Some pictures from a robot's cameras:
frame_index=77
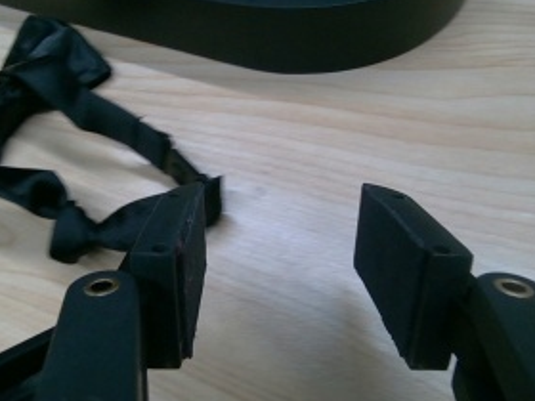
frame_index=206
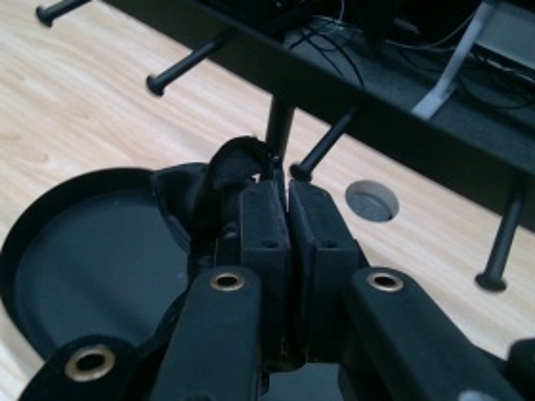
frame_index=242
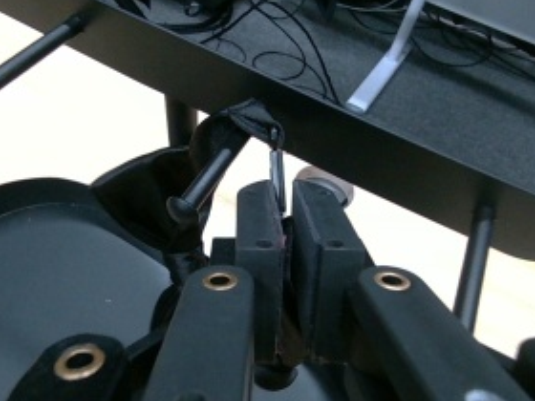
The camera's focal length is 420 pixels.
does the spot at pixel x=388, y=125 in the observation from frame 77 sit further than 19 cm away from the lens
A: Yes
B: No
B: No

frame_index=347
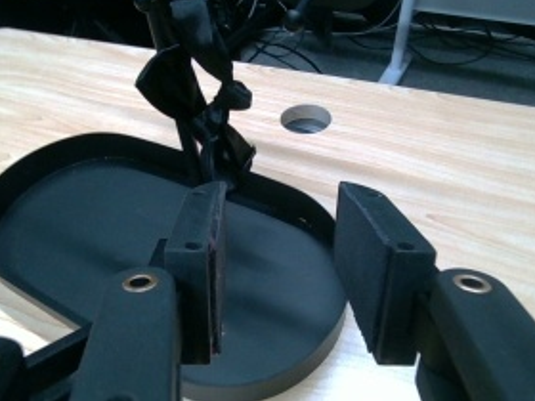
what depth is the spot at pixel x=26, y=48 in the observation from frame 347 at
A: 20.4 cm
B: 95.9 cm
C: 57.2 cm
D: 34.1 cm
C: 57.2 cm

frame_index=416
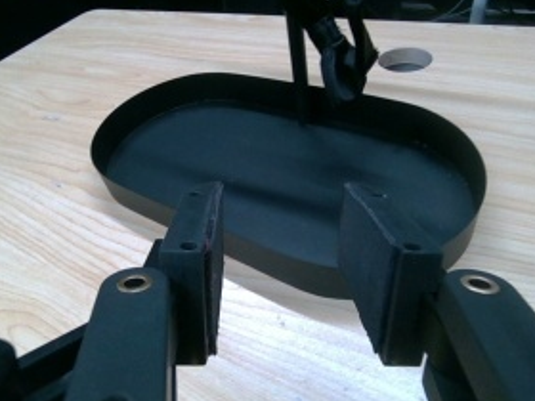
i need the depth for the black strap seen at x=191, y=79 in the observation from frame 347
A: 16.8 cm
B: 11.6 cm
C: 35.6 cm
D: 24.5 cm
D: 24.5 cm

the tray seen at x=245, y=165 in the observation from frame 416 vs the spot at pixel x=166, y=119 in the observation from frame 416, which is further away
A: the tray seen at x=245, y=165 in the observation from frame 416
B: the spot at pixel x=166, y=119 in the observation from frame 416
B: the spot at pixel x=166, y=119 in the observation from frame 416

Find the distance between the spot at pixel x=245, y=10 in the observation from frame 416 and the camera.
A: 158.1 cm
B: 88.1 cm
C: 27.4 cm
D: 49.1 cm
A: 158.1 cm

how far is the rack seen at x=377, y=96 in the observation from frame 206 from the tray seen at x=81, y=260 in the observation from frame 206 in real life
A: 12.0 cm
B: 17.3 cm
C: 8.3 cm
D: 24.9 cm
D: 24.9 cm

